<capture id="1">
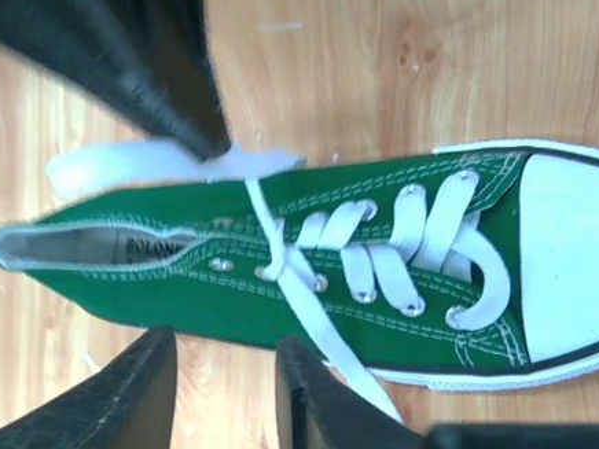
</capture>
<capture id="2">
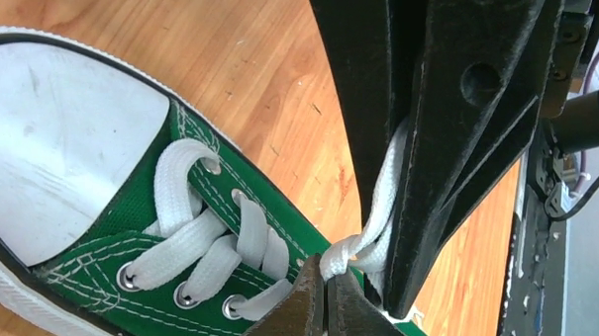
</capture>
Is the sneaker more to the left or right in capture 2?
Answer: Left
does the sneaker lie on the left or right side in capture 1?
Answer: Right
